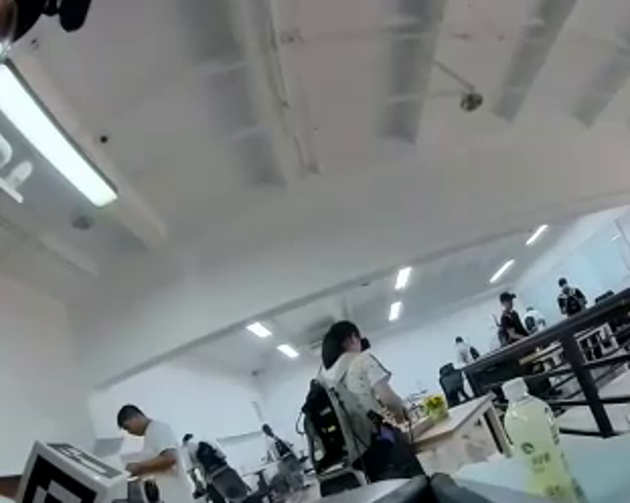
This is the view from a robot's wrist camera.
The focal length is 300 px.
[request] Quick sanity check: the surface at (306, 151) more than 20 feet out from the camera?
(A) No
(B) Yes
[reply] A
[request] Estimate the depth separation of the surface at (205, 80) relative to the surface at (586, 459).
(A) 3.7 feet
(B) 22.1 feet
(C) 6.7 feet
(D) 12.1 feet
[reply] C
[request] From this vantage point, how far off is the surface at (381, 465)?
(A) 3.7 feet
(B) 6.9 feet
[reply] A
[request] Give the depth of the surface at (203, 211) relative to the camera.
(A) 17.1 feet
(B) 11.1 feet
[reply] B
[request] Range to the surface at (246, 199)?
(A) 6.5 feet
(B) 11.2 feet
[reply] B
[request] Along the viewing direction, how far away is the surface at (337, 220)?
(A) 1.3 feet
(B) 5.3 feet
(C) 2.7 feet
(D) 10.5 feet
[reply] D
